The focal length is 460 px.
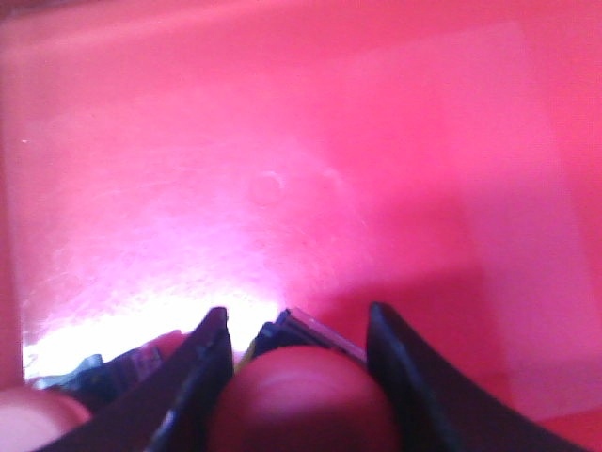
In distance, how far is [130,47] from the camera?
8.43 inches

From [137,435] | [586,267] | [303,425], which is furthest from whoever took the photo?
[586,267]

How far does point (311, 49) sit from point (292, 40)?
10 millimetres

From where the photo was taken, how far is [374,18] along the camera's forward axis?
0.210 m

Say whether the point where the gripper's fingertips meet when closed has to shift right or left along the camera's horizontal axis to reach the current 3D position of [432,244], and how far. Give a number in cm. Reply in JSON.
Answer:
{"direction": "right", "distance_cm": 5.3}

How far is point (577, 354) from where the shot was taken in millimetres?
184

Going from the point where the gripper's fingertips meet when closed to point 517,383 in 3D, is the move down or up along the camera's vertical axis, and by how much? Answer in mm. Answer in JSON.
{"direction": "down", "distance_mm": 34}

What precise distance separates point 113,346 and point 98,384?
3.9 cm

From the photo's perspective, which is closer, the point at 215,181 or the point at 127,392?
the point at 127,392

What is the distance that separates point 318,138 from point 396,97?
3.9 cm

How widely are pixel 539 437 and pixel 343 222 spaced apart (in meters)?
0.138

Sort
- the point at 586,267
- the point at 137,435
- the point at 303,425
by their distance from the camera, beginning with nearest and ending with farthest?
the point at 137,435
the point at 303,425
the point at 586,267

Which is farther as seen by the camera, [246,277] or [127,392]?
[246,277]

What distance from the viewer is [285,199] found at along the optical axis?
20.0cm

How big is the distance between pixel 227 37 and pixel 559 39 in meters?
0.146

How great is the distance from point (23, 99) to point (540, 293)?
239 millimetres

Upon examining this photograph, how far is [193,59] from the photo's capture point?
21.2cm

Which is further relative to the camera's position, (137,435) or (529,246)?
(529,246)

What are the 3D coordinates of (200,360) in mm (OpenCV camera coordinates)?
(-18, 27, 86)

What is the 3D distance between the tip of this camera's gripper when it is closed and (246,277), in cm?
8.3

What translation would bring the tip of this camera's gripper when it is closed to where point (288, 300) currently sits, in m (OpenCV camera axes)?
(-0.007, 0.004, 0.077)

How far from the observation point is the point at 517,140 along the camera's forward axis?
0.198 m

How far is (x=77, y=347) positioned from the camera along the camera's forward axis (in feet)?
0.640

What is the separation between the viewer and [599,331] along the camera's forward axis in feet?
0.608

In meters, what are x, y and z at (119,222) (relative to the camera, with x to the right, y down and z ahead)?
(-0.077, 0.003, 0.202)

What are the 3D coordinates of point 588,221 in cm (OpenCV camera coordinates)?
(11.9, 0.3, 19.2)

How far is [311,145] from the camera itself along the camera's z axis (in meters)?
0.203
